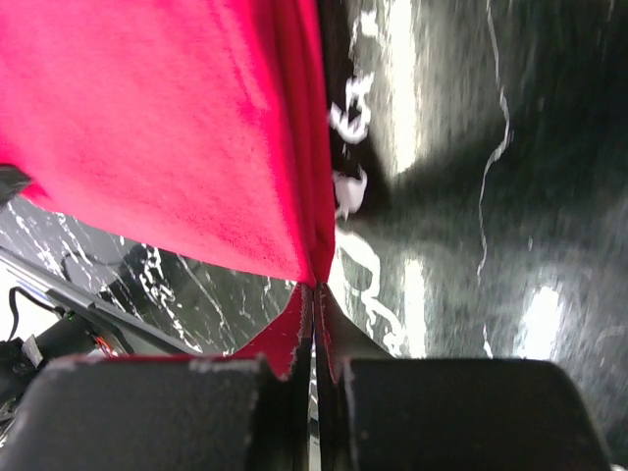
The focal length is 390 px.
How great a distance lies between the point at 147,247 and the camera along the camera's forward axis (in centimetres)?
29.0

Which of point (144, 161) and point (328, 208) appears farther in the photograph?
point (144, 161)

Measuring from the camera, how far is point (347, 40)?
117 mm

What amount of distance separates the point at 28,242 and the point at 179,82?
48.1 cm

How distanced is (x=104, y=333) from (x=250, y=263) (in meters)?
0.425

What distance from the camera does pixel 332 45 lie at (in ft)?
0.394

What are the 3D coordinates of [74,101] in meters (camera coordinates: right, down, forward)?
(-0.118, -0.067, 0.183)

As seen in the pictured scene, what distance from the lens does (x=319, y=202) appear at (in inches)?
5.81

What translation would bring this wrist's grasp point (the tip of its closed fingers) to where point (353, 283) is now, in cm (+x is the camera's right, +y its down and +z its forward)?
(1.8, 0.1, 3.1)

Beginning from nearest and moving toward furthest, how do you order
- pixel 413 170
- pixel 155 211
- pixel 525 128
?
pixel 525 128
pixel 413 170
pixel 155 211

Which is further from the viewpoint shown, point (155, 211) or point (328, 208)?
point (155, 211)

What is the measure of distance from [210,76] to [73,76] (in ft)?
0.272

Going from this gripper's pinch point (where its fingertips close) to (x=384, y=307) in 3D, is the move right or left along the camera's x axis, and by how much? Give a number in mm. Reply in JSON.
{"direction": "right", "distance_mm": 32}

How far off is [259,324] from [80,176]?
0.459 feet

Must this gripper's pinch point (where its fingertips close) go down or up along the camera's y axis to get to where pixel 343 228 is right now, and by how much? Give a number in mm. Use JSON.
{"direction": "up", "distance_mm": 24}

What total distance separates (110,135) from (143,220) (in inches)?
1.83

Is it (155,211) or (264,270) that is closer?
(264,270)

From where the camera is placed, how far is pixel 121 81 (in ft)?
0.526

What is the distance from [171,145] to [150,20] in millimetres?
50

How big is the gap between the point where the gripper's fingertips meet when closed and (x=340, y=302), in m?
0.049

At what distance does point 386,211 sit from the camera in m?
0.146

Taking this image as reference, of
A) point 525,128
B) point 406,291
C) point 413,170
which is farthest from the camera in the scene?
point 406,291

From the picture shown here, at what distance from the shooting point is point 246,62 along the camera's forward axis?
12.2 centimetres

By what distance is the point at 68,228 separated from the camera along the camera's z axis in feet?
1.213

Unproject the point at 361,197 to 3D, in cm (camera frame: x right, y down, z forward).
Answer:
(1.7, -1.6, 14.9)

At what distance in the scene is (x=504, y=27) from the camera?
93mm

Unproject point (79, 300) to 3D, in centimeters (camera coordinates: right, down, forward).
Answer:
(-31.9, 8.2, 51.1)
